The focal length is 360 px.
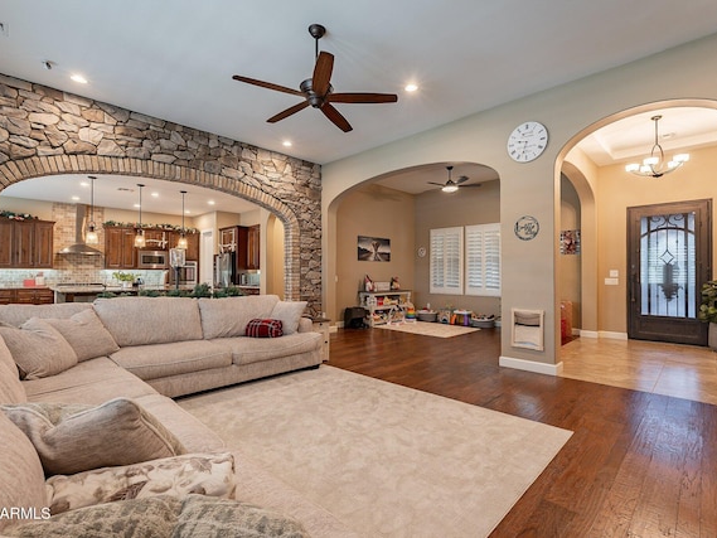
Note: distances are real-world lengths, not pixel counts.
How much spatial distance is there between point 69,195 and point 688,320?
12.4 metres

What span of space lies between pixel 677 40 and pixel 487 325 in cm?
536

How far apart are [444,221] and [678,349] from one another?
4994 millimetres

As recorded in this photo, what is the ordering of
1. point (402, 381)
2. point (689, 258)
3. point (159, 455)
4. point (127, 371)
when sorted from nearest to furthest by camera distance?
point (159, 455) → point (127, 371) → point (402, 381) → point (689, 258)

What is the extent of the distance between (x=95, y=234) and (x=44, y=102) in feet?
15.6

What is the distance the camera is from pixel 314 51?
347cm

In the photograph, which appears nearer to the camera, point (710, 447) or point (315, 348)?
point (710, 447)

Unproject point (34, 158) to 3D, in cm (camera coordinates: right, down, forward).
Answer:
(-363, -124, 410)

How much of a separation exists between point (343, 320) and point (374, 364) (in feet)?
10.2

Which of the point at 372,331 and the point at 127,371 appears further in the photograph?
the point at 372,331

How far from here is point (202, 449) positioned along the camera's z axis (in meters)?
1.53

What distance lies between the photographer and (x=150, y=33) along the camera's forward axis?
3.25m

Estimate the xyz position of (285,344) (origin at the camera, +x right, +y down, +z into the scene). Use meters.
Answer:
(-0.80, 0.84, 3.99)

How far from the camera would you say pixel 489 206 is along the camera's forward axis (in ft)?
26.2

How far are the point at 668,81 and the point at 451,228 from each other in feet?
17.6

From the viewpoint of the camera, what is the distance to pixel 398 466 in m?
2.21

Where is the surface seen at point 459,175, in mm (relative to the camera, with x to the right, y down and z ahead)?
(2122, -1955, 7535)

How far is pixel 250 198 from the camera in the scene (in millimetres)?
6032

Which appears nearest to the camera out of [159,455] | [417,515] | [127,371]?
[159,455]

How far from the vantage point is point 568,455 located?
7.69 feet

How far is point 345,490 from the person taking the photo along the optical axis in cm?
199

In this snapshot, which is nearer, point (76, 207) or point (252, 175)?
point (252, 175)

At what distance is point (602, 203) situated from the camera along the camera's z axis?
6326 mm
